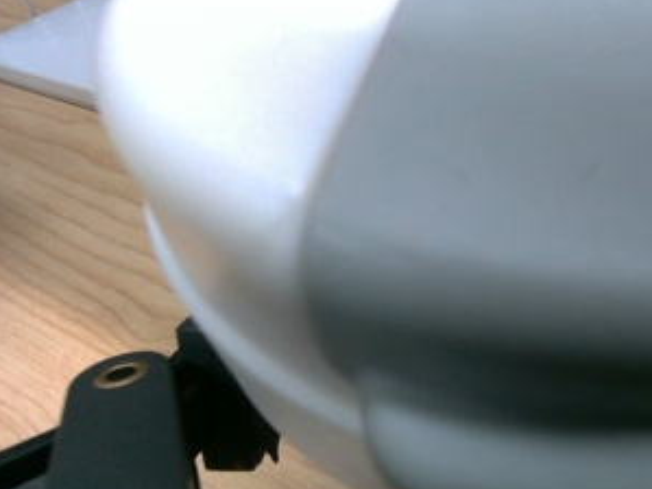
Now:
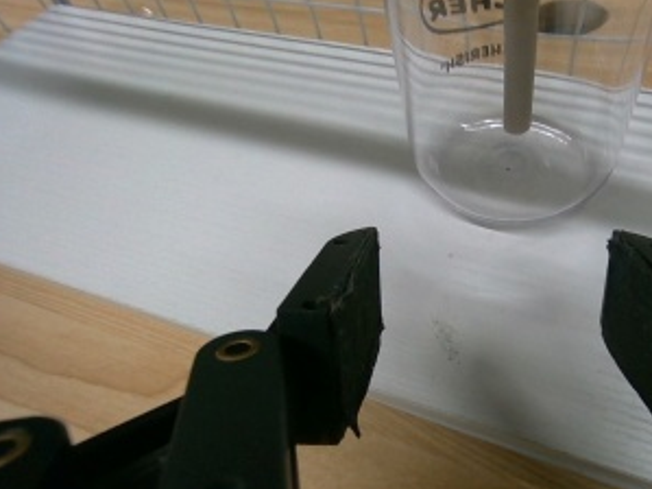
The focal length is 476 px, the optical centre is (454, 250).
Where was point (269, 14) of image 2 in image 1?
out of view
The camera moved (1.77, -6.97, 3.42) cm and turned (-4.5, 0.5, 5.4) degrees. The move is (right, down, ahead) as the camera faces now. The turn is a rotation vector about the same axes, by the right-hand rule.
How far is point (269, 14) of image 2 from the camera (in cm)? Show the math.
In image 1: out of view, so can't triangulate
Depth ≈ 28.6 cm
